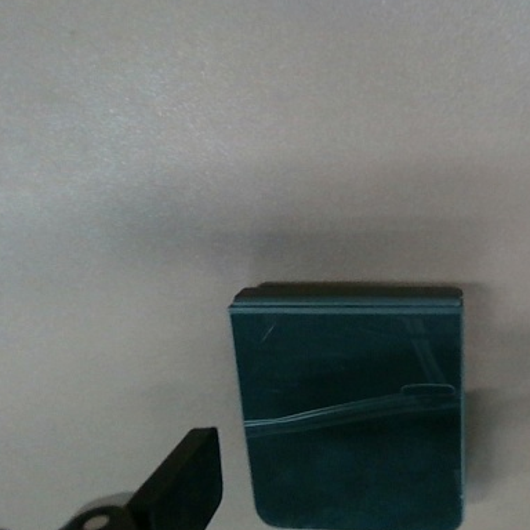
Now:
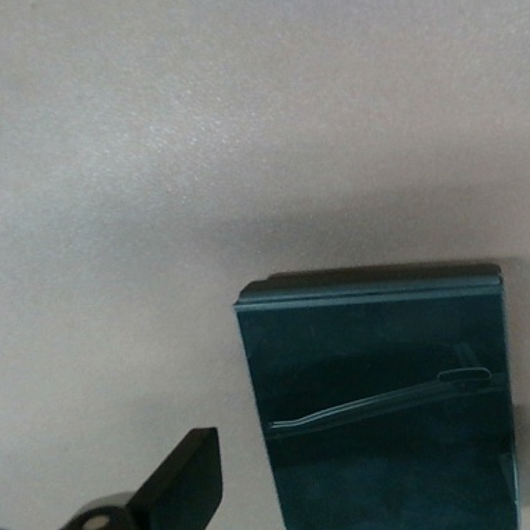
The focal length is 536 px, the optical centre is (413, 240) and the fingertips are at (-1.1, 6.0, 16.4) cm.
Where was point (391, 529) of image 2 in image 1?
[350, 516]
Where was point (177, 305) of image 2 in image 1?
[174, 304]
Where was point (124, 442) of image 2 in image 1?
[111, 425]
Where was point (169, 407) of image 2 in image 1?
[156, 395]
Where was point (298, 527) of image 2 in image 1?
[268, 511]
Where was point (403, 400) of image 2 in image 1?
[372, 410]
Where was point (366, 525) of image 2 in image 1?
[329, 511]
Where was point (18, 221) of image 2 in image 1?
[34, 218]
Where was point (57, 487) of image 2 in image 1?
[44, 465]
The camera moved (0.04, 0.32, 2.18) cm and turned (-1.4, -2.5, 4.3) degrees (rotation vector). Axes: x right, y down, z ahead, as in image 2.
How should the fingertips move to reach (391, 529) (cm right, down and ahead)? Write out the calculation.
In image 1: (350, 516)
Lens distortion: small
With the camera's turn undone = (350, 516) rotated by (1.4, 2.5, -4.3) degrees = (394, 502)
Shift in y = 502 - 529 = -27 px
Pixels from centre = 502 - 240 = 262 px
Depth = (focal length × move down - pixels from centre × move ahead) / shift = (536 × 0.32 - 262 × 2.18) / (-27) = (171.52 - 571.16) / (-27) = -399.64 / (-27) = 14.8 cm
Right of the camera = (x - centre x) × depth / focal length = (391 - 413) × 14.8 / 536 = -0.6 cm
Down from the camera = (y - centre y) × depth / focal length = (529 - 240) × 14.8 / 536 = 8.0 cm
Offset = (right, down, depth) - fingertips = (-0.6, 8.0, 14.8) - (-1.1, 6.0, 16.4) = (0.5, 2.0, -1.6) cm
Is that point where the fingertips would close? no
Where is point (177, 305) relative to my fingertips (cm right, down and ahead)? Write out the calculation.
In image 1: (174, 304)
Lens distortion: small
With the camera's turn undone = (174, 304) rotated by (1.4, 2.5, -4.3) degrees = (207, 306)
Shift in x = 207 - 177 = 30 px
Pixels from centre = 207 - 413 = -206 px
Depth = (focal length × move right - pixels from centre × move ahead) / shift = (536 × 0.04 - (-206) × 2.18) / 30 = (21.44 - (-449.08)) / 30 = 470.52 / 30 = 15.7 cm
Right of the camera = (x - centre x) × depth / focal length = (177 - 413) × 15.7 / 536 = -6.9 cm
Down from the camera = (y - centre y) × depth / focal length = (305 - 240) × 15.7 / 536 = 1.9 cm
Offset = (right, down, depth) - fingertips = (-6.9, 1.9, 15.7) - (-1.1, 6.0, 16.4) = (-5.8, -4.1, -0.7) cm
Is that point where the fingertips would close? no
